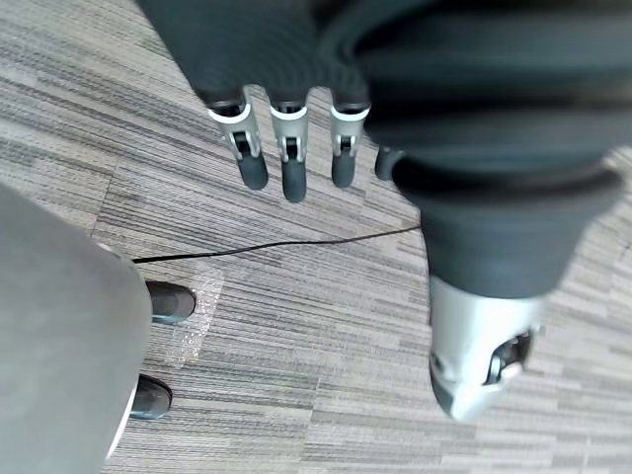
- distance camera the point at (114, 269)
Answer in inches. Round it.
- roughly 9 inches
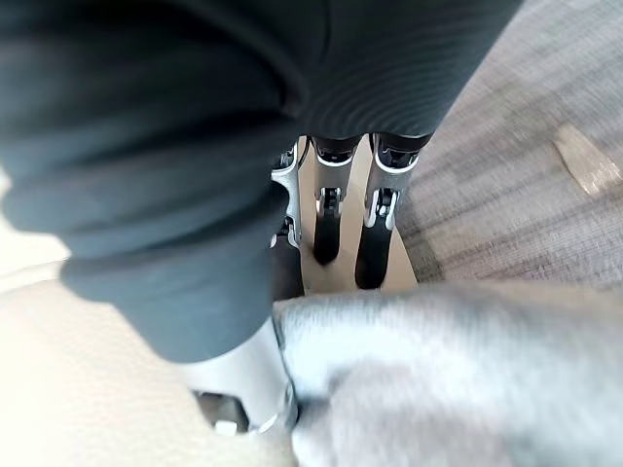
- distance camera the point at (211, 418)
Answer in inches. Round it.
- roughly 3 inches
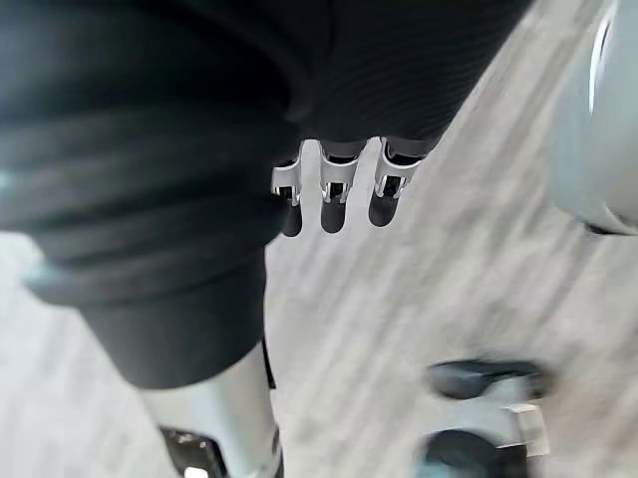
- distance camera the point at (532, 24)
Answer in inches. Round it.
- roughly 21 inches
